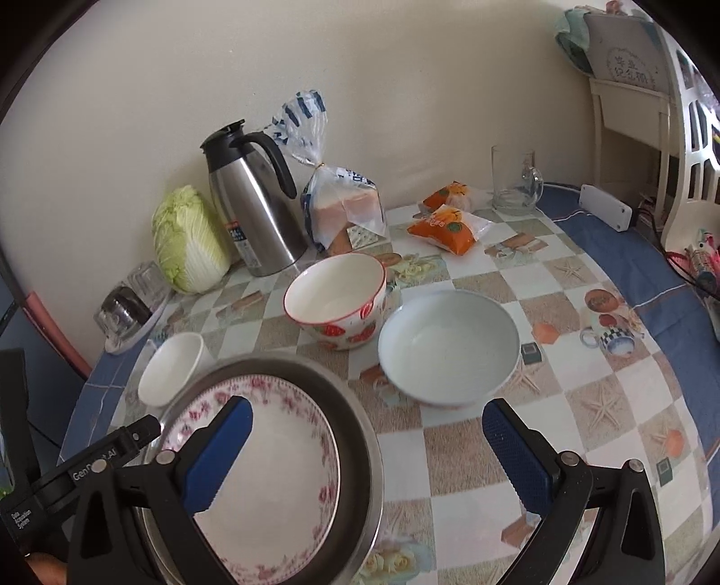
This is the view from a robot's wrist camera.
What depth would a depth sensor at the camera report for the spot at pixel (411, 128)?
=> Around 429 millimetres.
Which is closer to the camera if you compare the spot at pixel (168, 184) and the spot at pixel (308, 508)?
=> The spot at pixel (308, 508), I think.
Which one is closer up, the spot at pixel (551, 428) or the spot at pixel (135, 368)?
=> The spot at pixel (551, 428) is in front.
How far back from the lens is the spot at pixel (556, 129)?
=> About 383 millimetres from the camera.
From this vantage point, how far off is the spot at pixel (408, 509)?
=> I'd say 171 millimetres.
